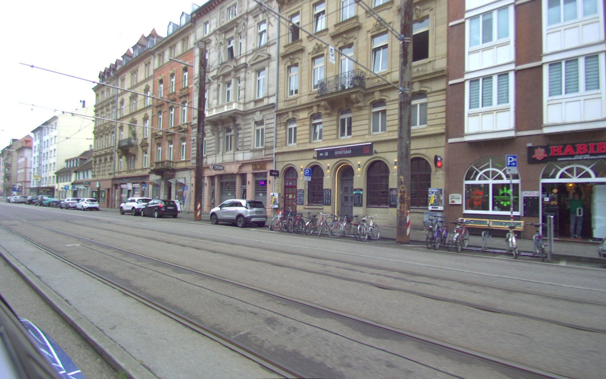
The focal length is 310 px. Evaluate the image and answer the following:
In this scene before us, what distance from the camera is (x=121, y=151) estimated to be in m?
40.6

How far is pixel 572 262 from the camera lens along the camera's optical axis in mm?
8706

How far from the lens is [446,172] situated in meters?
14.9

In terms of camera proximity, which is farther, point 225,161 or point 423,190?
point 225,161

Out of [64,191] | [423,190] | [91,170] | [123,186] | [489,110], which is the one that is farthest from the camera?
[64,191]

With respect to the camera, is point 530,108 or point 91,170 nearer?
point 530,108

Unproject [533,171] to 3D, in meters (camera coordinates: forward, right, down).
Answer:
(12.75, 9.52, -0.65)

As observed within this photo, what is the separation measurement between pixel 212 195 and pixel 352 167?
15.0 meters

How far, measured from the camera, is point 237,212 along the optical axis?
17.8 meters

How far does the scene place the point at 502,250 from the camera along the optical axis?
10.6 metres

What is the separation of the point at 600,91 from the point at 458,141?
4.92m

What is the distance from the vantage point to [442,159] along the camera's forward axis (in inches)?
595

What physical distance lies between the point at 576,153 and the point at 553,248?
5401 millimetres

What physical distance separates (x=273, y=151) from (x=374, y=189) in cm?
820

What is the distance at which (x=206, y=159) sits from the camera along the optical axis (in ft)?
93.9

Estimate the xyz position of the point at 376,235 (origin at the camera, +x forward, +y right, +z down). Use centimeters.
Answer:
(1366, 337, 199)

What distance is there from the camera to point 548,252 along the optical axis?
32.9 feet

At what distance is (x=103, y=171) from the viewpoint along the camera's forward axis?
46.6m

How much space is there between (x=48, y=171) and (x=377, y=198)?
80.3 m

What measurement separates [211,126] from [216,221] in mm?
11422

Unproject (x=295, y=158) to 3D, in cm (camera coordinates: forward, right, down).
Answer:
(2144, -20, -201)

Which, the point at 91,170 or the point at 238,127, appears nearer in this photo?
the point at 238,127

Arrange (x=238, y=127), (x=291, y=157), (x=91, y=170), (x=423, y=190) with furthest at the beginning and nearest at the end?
(x=91, y=170)
(x=238, y=127)
(x=291, y=157)
(x=423, y=190)
